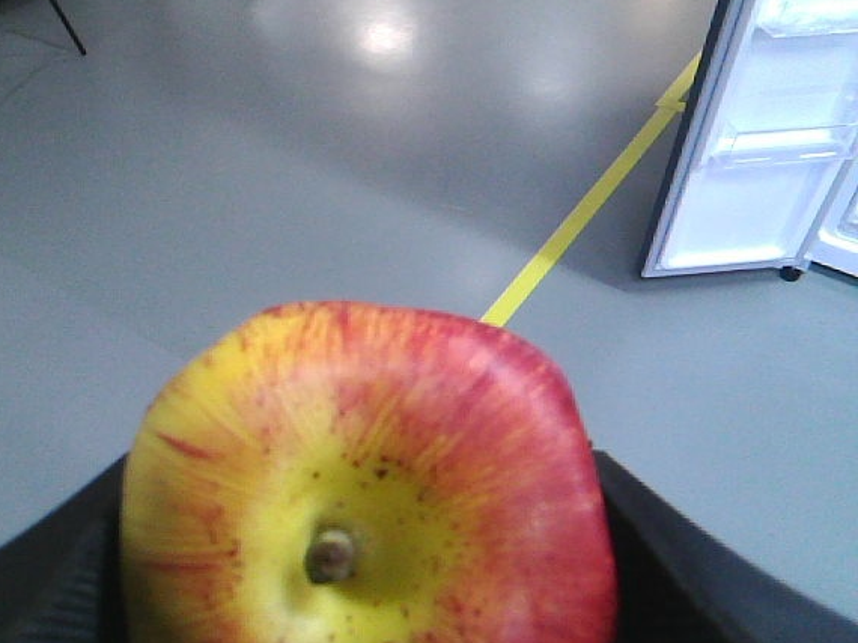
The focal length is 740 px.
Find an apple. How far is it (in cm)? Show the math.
Position in the image: (365, 506)
Endpoints: (124, 499), (601, 499)
Size in pixels = 601 - 124 = 477 px
True size ≈ 6.1 cm
Depth = focal length × true size / size in pixels = 740 × 6.1 / 477 = 9.5 cm
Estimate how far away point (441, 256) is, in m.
1.89
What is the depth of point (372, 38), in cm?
272.9
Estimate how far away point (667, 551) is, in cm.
8.6
